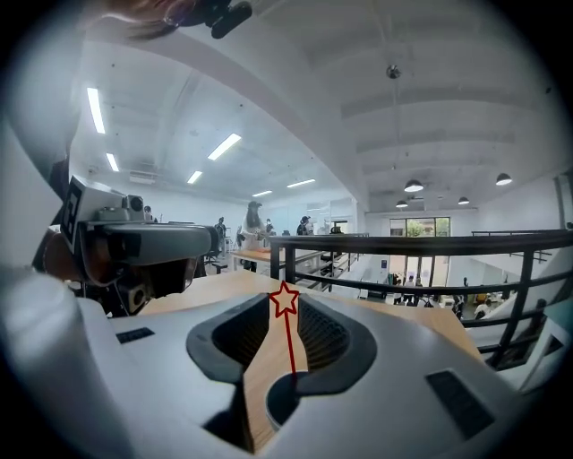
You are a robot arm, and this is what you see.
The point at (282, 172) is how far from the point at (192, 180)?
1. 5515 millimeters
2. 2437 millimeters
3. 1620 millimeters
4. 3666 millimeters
4.

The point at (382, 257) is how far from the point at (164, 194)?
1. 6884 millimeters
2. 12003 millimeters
2.

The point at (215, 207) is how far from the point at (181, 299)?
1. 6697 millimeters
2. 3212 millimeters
1.

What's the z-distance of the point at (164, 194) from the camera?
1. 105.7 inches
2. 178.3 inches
2.

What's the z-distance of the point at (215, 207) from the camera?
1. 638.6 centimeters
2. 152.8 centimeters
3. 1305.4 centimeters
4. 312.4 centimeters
1.

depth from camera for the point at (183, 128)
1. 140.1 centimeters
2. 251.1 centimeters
2.

